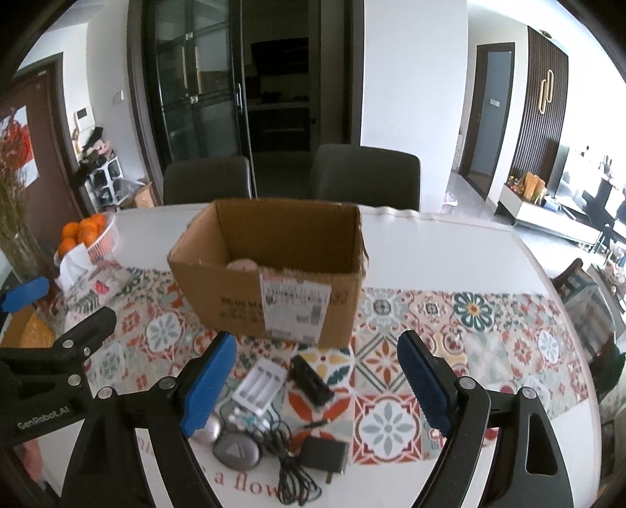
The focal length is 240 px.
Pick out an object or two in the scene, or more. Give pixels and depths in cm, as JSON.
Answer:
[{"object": "patterned tile-print runner", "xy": [449, 312], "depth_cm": 37.7}]

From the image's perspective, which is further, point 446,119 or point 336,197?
point 446,119

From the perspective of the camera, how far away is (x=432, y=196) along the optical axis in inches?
56.51

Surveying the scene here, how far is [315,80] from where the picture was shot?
1.205m

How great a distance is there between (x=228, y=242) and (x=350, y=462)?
0.389 meters

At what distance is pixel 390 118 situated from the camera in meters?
1.125

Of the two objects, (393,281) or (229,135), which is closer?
(393,281)

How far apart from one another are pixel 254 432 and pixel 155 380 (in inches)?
7.41

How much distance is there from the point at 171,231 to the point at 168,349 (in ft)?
1.230

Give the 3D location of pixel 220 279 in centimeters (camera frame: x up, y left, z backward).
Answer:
(-1.1, 10.6, -25.4)

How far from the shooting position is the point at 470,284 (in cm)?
42.4

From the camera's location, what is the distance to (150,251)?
0.516m

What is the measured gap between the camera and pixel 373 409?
0.885ft

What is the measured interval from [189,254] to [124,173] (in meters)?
1.986

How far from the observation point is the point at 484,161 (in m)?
2.661

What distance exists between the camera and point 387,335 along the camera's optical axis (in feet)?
1.157

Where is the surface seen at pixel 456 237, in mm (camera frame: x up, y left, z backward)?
(81, -358, -542)

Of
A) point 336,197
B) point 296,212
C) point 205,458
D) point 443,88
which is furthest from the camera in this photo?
point 443,88
